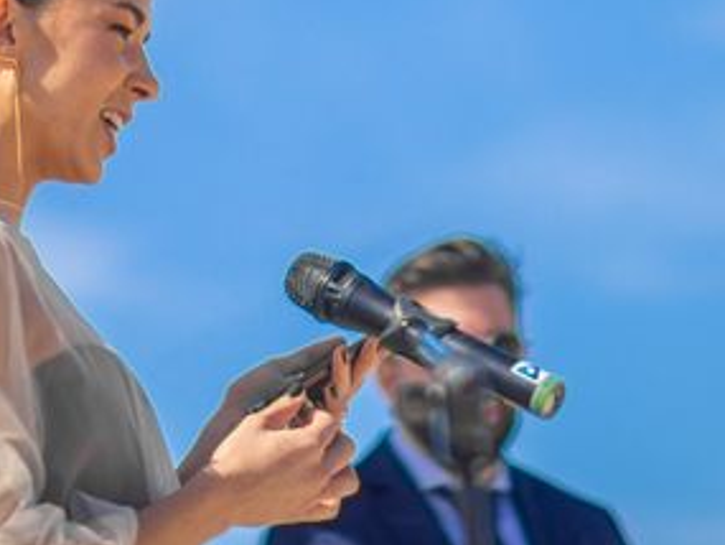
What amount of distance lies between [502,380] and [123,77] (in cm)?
59

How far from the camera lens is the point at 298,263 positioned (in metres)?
2.91

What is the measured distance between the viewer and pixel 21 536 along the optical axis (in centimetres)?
238

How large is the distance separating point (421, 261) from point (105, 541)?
7.13 feet

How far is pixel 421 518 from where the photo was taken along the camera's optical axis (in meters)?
4.18

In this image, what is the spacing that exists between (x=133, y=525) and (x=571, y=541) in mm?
1929

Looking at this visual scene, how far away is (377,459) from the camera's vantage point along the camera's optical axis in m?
4.28

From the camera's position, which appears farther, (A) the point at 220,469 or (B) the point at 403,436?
(B) the point at 403,436

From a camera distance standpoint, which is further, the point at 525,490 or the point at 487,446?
the point at 525,490

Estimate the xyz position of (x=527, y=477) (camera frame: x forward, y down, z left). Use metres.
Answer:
(4.36, 0.38, -0.31)

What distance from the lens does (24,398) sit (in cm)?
250

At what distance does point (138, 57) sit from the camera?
2804mm

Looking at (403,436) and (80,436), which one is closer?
(80,436)

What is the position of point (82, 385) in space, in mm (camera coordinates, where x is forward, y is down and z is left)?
(2597, 128, 315)

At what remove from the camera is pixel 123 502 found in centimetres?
259

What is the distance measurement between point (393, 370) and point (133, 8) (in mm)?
1749

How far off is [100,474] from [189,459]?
195mm

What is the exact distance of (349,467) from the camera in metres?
2.66

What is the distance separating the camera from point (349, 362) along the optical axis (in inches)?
106

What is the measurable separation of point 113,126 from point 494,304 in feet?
6.16

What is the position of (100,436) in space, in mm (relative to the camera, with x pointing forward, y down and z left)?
(2599, 185, 295)
